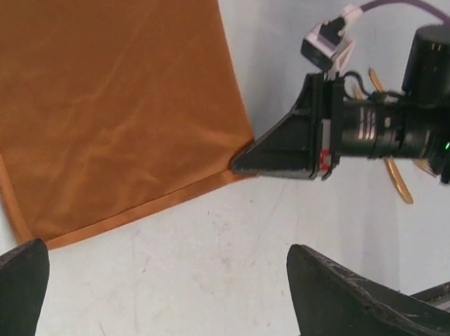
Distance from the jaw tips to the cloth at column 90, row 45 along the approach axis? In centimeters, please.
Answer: 24.9 centimeters.
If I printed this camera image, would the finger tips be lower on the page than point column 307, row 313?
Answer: No.
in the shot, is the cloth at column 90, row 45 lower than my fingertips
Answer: No.
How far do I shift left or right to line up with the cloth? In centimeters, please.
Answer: Left by 6.4 centimeters.
